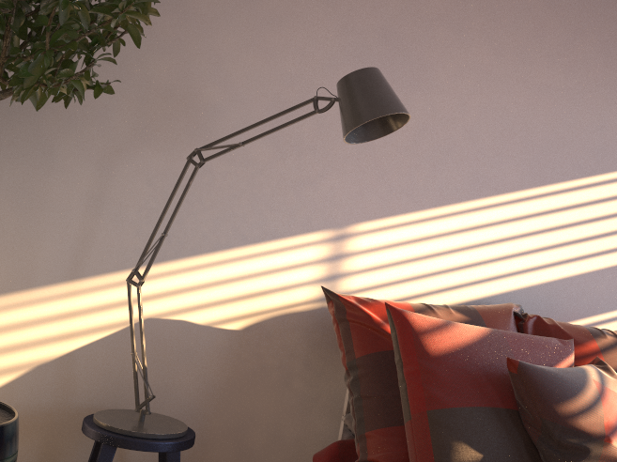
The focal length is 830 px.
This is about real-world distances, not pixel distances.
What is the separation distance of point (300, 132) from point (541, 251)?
1023mm

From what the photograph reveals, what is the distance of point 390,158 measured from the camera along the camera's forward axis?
2.95 meters

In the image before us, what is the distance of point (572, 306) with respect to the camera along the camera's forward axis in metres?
3.16

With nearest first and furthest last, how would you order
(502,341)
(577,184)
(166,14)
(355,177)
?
(502,341) → (166,14) → (355,177) → (577,184)

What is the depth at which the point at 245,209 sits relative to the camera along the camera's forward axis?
2.81m

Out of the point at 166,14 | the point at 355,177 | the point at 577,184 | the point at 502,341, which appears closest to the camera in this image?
the point at 502,341

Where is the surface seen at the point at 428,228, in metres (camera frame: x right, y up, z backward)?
(0.43, 0.01, -2.99)

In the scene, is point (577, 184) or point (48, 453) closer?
point (48, 453)

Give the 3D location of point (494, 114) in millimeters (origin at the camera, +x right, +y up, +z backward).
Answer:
(678, 425, -3049)

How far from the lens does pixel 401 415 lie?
8.08 feet

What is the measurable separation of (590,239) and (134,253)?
1705 millimetres

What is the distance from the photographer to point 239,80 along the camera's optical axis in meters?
2.79

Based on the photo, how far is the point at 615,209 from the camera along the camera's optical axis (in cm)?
320

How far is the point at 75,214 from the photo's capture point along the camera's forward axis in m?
2.66

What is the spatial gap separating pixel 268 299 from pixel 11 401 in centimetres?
89

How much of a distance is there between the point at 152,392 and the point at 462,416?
2.99 ft

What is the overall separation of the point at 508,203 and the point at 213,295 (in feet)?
3.74

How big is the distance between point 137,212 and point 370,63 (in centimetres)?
95

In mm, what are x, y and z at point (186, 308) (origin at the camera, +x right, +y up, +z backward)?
(-407, -258, -2763)

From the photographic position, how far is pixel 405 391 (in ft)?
7.69

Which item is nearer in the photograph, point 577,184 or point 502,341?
point 502,341

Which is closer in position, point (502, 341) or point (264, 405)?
point (502, 341)

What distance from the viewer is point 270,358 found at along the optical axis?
112 inches
